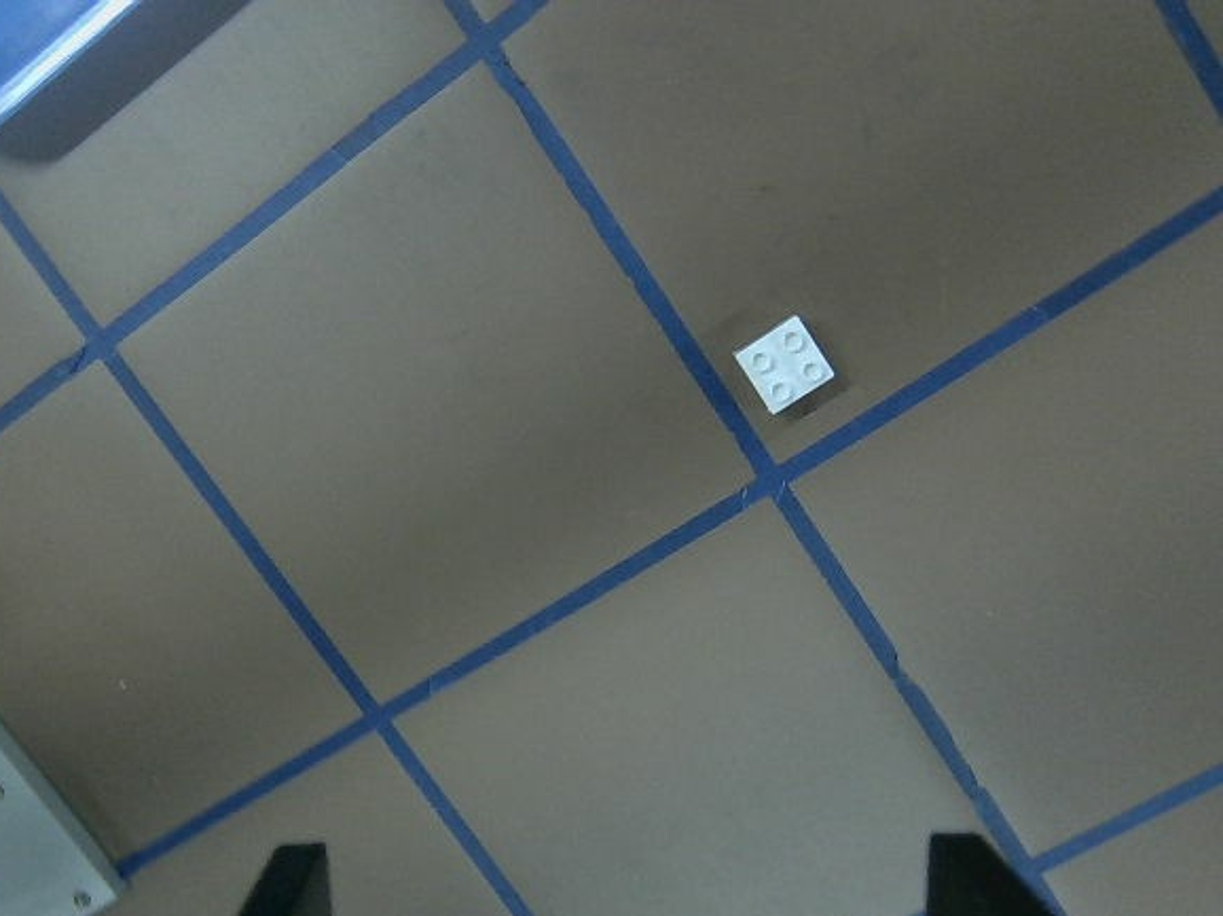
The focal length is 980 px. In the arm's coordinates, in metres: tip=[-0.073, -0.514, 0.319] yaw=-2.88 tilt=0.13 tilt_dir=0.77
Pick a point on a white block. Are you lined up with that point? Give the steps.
White block: at (783, 364)
Spot straight below the gripper: (652, 510)
Gap right in the picture ≈ 0.058 m
Gap up in the picture ≈ 0.069 m
Picture right, in the arm's axes = (cos(yaw), sin(yaw)) = (cos(-2.88), sin(-2.88)) = (-0.966, -0.259)
Picture up, in the arm's axes = (-sin(yaw), cos(yaw)) = (0.259, -0.966)
Move = gap right × picture right + gap up × picture up = 0.058 × (-0.966, -0.259) + 0.069 × (0.259, -0.966) = (-0.038, -0.082) m
Target = tip + move = (-0.073, -0.514) + (-0.038, -0.082) = (-0.111, -0.596) m
Length of the move = √((-0.038)² + (-0.082)²) = 0.090 m
Lined up (within 0.02 m)? 0.090 ≥ 0.02, so no
